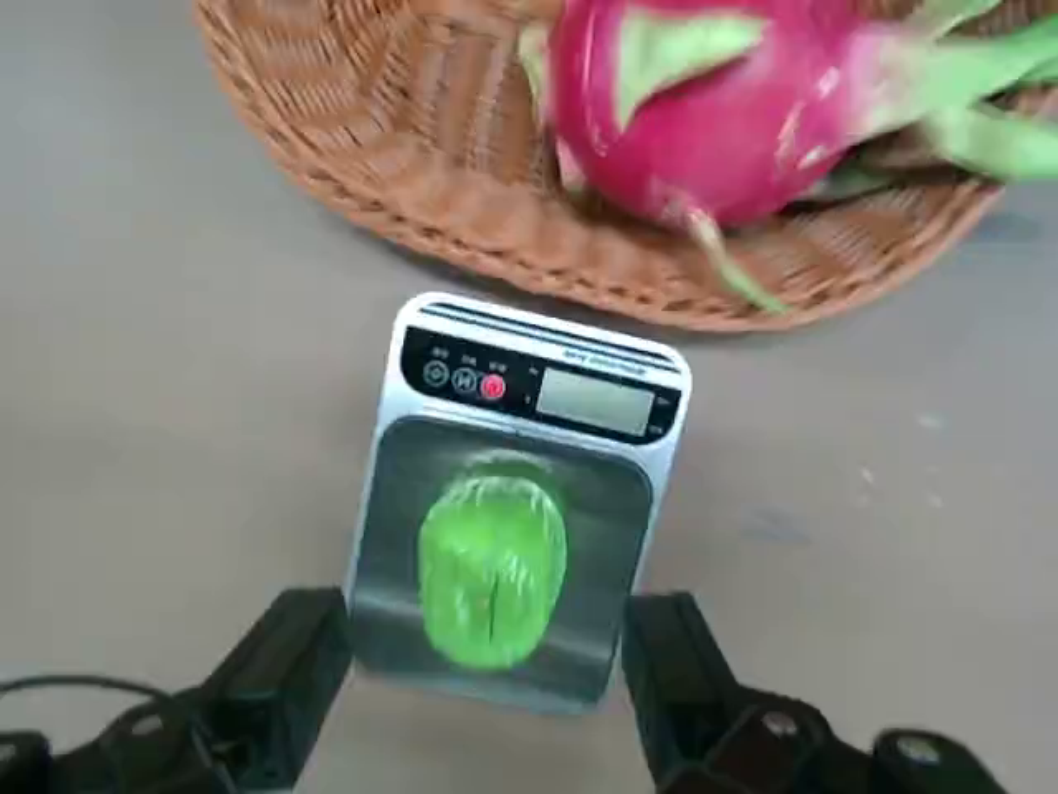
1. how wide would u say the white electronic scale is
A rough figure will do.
14 cm
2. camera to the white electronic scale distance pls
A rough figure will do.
33 cm
